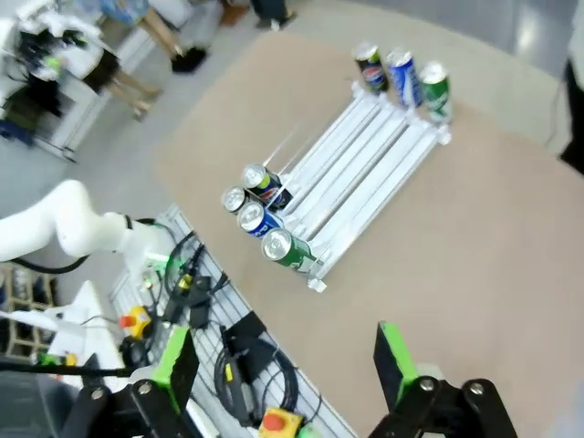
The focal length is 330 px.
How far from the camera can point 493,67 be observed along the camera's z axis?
145.7 centimetres

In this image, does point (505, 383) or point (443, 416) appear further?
point (505, 383)

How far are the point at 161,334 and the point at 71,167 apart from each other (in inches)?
150.67

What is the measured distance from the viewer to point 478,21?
1580 mm

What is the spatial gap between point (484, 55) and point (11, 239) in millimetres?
2255

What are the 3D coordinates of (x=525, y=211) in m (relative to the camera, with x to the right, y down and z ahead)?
(0.391, -0.027, 0.464)

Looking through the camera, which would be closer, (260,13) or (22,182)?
(260,13)

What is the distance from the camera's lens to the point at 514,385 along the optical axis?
0.390m

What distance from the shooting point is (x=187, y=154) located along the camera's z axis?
3.003ft

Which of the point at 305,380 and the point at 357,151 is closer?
the point at 357,151

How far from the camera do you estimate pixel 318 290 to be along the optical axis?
0.591m

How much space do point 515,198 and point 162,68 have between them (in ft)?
12.080

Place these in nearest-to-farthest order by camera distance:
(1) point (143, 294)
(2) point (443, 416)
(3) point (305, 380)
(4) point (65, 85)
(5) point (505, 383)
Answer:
(2) point (443, 416) < (5) point (505, 383) < (3) point (305, 380) < (1) point (143, 294) < (4) point (65, 85)

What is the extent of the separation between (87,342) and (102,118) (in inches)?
141.35

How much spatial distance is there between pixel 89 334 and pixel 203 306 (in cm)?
51.4

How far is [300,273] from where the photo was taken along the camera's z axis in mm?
612

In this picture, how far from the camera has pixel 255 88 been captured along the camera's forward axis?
34.37 inches

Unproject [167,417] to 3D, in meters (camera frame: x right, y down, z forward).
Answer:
(-0.035, 0.054, 0.079)

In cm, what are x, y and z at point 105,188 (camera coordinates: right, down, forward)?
(-186.2, -38.9, 293.4)

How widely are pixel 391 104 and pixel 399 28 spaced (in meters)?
1.659

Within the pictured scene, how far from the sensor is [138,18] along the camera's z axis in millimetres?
2023

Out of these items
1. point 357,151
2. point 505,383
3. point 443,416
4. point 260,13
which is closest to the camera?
point 443,416

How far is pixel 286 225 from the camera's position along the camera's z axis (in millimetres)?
653
